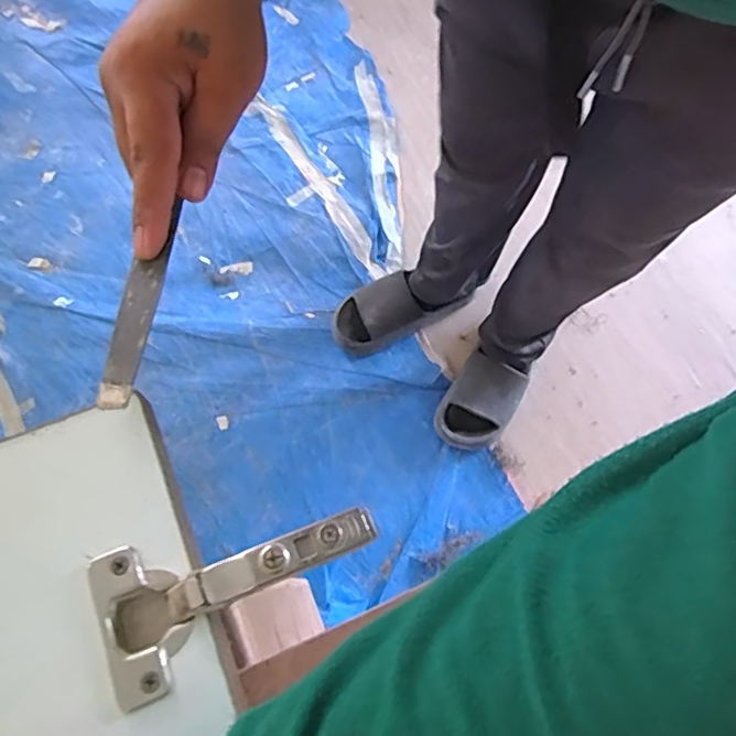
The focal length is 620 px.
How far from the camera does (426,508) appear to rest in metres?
1.03

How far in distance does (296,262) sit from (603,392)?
604 millimetres

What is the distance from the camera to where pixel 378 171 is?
4.010 feet

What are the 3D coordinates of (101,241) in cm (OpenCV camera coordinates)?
(-49.6, -23.5, 115.8)

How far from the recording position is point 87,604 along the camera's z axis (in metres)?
0.26

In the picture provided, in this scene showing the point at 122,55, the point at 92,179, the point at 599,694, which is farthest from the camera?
the point at 92,179

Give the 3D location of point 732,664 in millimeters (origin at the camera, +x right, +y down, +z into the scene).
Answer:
(76, 62, 131)

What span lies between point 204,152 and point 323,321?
0.82 metres

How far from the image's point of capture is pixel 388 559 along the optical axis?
1013mm

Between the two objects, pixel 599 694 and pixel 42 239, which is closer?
pixel 599 694

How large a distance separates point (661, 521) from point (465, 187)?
742 mm

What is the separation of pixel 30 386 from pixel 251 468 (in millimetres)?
416

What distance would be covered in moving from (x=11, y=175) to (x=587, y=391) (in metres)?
1.16

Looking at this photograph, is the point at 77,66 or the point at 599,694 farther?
the point at 77,66

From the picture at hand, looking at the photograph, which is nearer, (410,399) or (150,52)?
(150,52)

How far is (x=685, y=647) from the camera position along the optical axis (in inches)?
5.34

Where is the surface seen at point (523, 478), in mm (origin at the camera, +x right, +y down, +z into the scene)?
(262, 186, 1043)

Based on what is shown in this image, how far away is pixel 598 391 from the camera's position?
111.0cm

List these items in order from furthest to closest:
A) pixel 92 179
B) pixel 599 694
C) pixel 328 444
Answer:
pixel 92 179, pixel 328 444, pixel 599 694

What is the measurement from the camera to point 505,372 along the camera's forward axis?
3.397 feet

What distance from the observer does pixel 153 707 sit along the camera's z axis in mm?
248

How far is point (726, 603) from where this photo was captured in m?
0.14

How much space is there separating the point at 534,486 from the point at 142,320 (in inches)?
34.27
